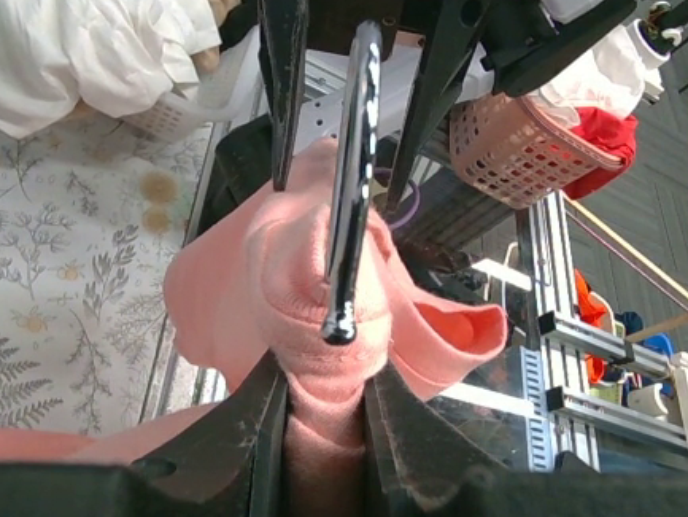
### From this vantage point, how far off is pixel (494, 252)?
About 39 inches.

### Find the real distance, not the image one, between pixel (660, 237) and pixel (531, 128).
About 100 inches.

### Tell me: pixel (660, 237) or pixel (531, 128), which is nearer the camera?
Pixel (531, 128).

### Can you tell if pixel (342, 253) is more than 10 inches away from the camera?
No.

### Work out how far pixel (259, 174) is from the camera's viewpoint.
About 22 inches.

